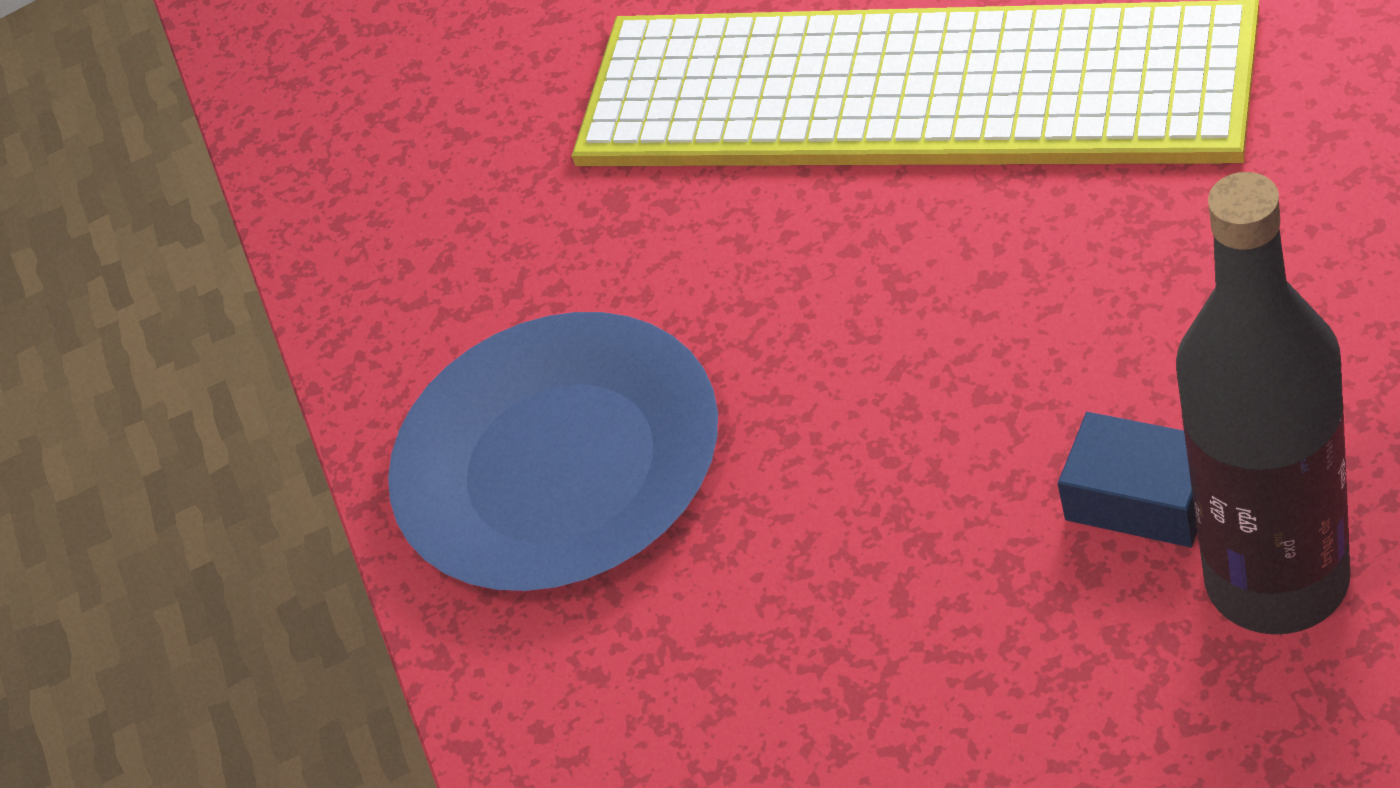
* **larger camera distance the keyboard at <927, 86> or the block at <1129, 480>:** the keyboard
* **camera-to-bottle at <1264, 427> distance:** 109 centimeters
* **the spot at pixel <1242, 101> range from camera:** 144 centimeters
